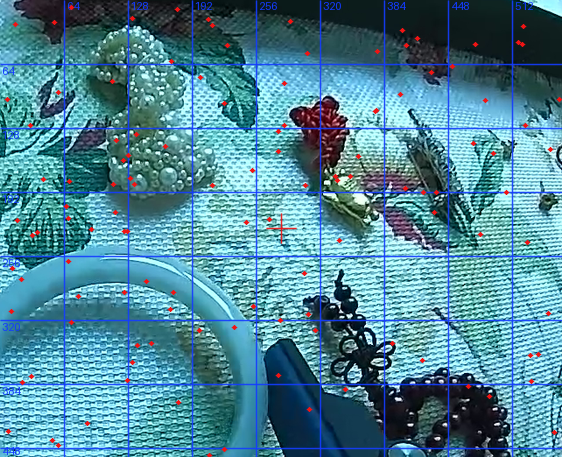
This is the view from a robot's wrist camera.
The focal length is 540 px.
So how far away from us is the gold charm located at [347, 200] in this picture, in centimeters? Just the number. 16.1
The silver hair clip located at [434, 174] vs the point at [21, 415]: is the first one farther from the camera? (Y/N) Y
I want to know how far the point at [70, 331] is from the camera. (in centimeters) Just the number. 12.3
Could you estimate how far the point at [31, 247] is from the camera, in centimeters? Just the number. 13.0
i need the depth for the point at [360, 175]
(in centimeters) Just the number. 17.7
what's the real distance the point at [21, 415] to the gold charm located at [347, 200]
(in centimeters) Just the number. 10.7
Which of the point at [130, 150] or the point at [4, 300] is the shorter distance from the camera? point at [4, 300]
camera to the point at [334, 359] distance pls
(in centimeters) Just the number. 14.3
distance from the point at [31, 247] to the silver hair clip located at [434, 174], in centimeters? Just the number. 13.5
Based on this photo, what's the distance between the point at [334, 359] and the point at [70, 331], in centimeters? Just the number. 7.0
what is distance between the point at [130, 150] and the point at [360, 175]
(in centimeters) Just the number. 7.6
